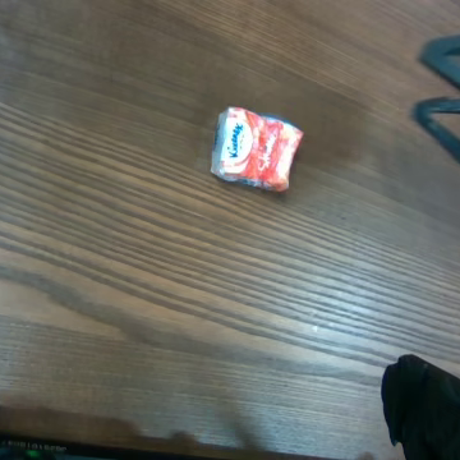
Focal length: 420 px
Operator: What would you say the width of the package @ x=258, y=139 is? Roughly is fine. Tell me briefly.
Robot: I'd put it at 7 centimeters.
